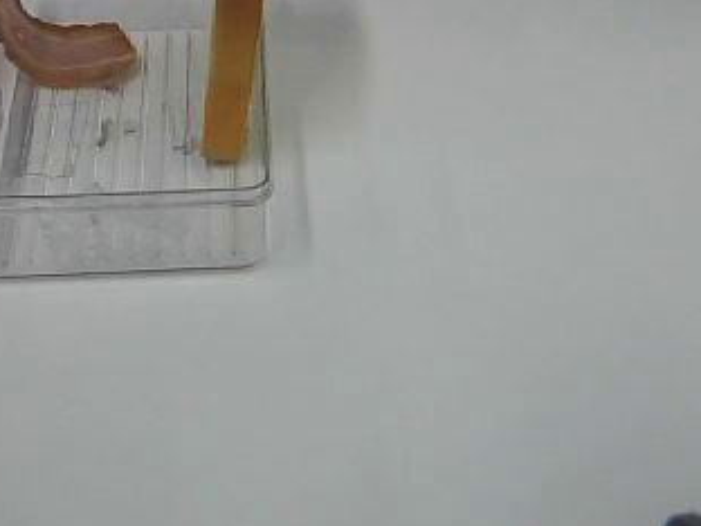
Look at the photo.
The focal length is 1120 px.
Next: the point at (288, 491) or the point at (650, 84), which is closer to the camera? -> The point at (288, 491)
Of the point at (376, 86) and the point at (86, 394), which has the smaller depth? -> The point at (86, 394)
Which is farther out, the point at (23, 100) or the point at (259, 464)? -> The point at (23, 100)
How far from the point at (59, 102) is the point at (288, 491)? Roughly is fine. -> Approximately 247 mm
At what distance from the camera does the point at (59, 102) appear? Roughly is fine. -> Approximately 545 mm
